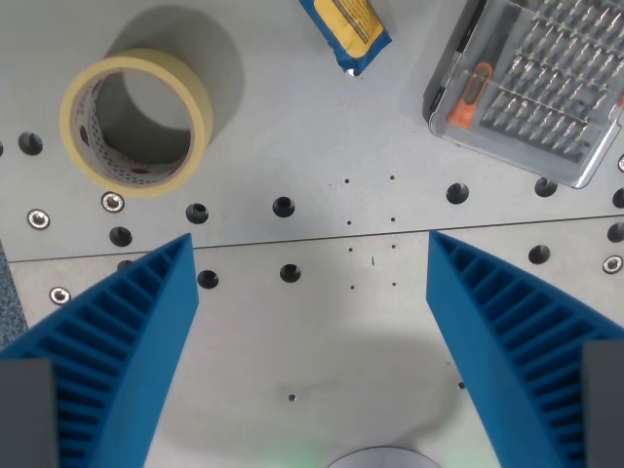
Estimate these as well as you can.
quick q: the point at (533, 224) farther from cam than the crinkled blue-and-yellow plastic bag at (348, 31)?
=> Yes
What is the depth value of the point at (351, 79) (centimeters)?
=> About 43.5 cm
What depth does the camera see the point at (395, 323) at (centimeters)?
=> About 52.3 cm
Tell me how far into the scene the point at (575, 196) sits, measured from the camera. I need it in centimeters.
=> About 47.7 cm
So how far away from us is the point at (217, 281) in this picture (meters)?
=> About 0.503 m
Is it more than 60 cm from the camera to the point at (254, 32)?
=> No
